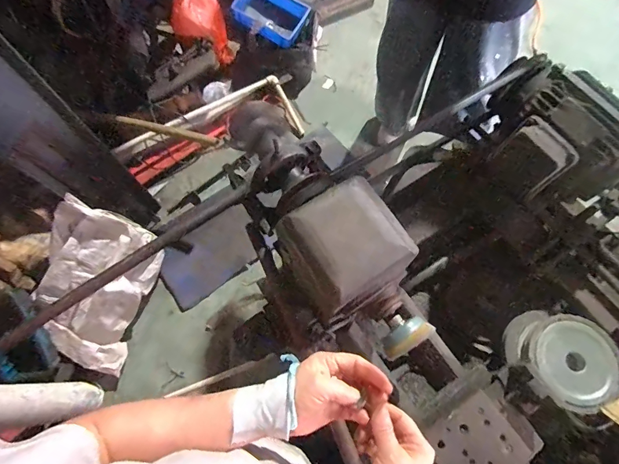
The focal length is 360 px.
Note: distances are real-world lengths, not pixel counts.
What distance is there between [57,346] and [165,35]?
1366 mm

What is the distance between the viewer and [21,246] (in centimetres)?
133.3

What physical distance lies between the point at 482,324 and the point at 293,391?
56.5cm

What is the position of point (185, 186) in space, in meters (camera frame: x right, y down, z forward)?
(-0.563, -0.208, 1.649)

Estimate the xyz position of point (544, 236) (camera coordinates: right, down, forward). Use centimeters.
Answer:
(47.8, 0.9, 74.3)

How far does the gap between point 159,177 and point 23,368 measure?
88.4cm

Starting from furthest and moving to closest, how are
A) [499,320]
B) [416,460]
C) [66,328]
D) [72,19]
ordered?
[72,19]
[66,328]
[499,320]
[416,460]

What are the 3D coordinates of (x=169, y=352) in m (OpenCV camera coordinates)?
(-0.557, 0.480, 1.456)

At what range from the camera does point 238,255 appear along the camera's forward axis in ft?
4.863

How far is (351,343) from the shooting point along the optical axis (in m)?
0.596

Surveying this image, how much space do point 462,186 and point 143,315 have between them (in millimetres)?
1268

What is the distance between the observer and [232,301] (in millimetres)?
1423

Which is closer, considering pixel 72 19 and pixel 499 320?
pixel 499 320

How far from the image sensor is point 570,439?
66.7 centimetres

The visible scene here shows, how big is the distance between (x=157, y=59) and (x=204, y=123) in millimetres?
322

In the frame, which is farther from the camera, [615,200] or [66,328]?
[66,328]

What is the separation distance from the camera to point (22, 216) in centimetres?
137.3

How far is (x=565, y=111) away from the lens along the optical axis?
2.032 ft

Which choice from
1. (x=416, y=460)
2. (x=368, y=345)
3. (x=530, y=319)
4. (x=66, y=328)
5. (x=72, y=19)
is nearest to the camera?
(x=416, y=460)

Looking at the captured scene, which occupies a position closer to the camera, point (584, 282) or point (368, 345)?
point (368, 345)

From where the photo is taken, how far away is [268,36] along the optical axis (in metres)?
1.717

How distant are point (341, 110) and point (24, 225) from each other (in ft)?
4.841

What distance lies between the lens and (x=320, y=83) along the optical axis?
1.853 meters
